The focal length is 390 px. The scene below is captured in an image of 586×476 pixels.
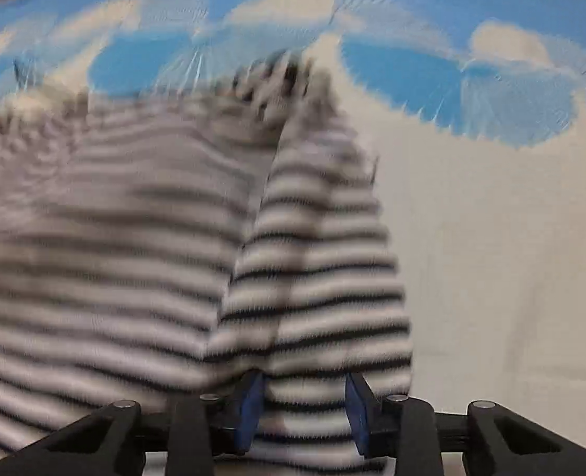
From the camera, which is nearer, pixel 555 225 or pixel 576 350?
pixel 576 350

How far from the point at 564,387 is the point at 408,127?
0.229 metres

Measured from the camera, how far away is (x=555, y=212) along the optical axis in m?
0.259

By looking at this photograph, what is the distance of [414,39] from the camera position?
408mm

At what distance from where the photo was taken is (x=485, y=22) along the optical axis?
458 mm

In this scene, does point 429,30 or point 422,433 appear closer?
point 422,433

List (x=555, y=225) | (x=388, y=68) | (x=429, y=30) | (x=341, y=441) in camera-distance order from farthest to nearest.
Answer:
(x=429, y=30), (x=388, y=68), (x=555, y=225), (x=341, y=441)

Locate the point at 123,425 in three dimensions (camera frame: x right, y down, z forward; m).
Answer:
(-0.038, 0.040, 0.074)

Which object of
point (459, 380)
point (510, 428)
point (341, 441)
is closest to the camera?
point (510, 428)

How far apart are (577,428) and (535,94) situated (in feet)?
1.129

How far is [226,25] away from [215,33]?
0.94 inches

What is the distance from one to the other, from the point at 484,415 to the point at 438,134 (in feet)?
0.894

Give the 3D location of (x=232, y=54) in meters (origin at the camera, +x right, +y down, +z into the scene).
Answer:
(-0.065, -0.199, 0.390)

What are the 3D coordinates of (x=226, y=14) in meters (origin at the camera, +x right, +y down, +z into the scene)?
(-0.089, -0.298, 0.458)

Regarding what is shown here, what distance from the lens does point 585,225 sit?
0.252 metres

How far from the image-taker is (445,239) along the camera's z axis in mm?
245

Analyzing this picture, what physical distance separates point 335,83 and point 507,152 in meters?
0.166

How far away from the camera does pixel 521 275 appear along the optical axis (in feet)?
0.748

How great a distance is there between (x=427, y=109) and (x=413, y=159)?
0.073 m

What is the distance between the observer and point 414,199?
264 mm

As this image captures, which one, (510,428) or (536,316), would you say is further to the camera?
(536,316)

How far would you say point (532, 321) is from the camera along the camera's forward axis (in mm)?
210

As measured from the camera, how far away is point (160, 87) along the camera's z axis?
36.1 centimetres
